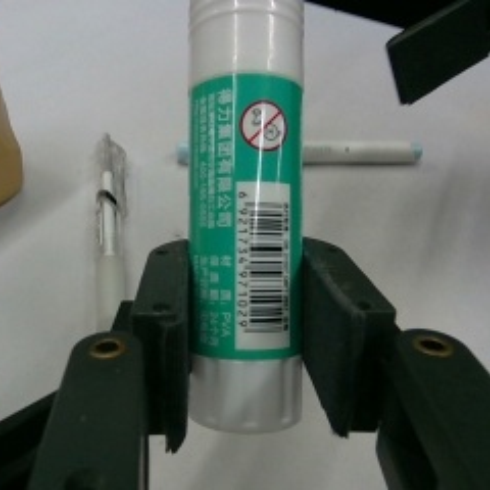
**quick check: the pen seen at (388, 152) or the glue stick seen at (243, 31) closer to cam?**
The glue stick is the nearer one.

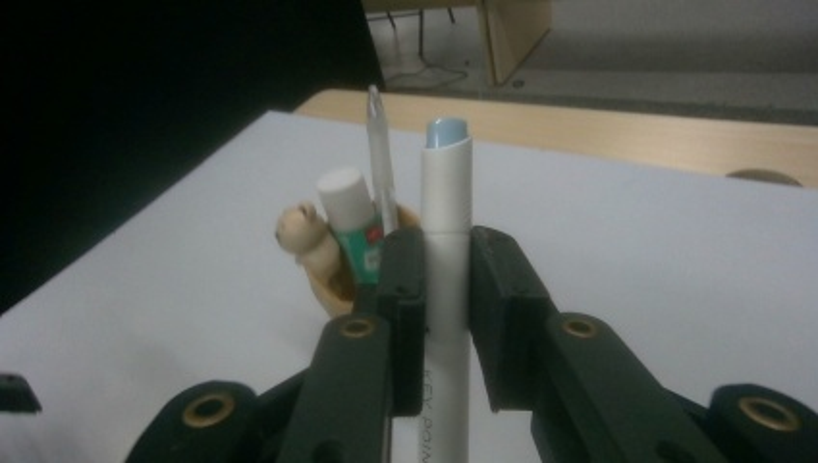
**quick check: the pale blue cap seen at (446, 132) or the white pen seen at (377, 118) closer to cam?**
The pale blue cap is the nearer one.

